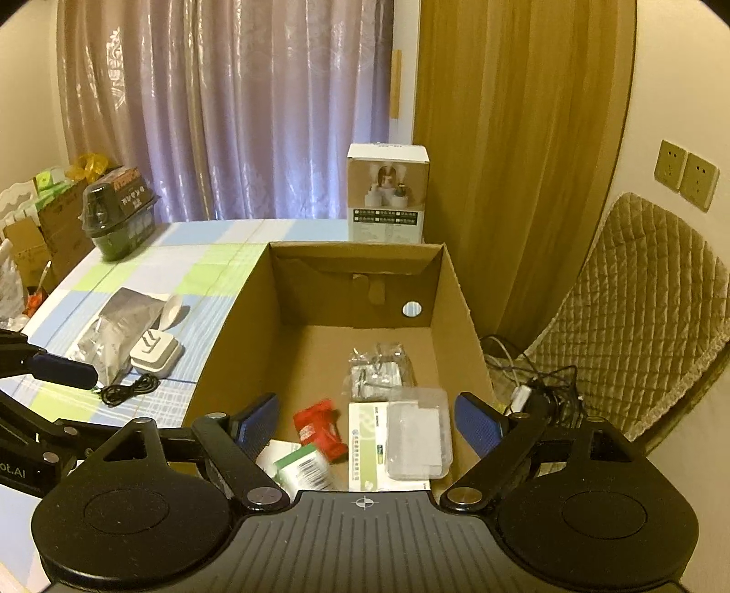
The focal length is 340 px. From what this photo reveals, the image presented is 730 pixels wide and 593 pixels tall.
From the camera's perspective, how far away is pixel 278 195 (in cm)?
154.5

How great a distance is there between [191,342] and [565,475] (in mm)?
474

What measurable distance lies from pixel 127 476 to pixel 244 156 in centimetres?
160.9

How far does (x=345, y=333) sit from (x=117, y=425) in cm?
32.5

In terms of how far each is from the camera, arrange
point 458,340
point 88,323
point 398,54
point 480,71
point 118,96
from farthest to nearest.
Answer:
point 118,96
point 398,54
point 480,71
point 88,323
point 458,340

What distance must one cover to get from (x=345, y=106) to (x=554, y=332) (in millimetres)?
1178

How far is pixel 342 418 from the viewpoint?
0.357 metres

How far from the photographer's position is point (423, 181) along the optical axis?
20.25 inches

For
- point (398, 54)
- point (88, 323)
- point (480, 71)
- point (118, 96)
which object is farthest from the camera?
point (118, 96)

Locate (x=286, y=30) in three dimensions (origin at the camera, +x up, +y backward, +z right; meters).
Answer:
(1.190, -1.025, -0.319)

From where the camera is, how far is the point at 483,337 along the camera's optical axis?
0.937 metres

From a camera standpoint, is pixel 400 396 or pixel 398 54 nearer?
pixel 400 396

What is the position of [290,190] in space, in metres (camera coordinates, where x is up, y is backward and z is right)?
(0.600, -1.525, -0.345)

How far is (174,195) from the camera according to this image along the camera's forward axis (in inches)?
56.56

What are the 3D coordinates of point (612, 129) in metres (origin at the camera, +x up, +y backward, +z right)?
(0.426, -0.535, 0.563)

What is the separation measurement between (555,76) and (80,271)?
1.103 metres

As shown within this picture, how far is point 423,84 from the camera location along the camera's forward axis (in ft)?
1.755

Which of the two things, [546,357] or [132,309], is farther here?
[546,357]

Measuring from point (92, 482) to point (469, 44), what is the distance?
0.738m

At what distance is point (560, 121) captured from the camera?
549 mm

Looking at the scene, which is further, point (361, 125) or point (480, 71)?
point (361, 125)

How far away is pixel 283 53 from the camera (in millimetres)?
1092

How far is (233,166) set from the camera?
4.635 feet
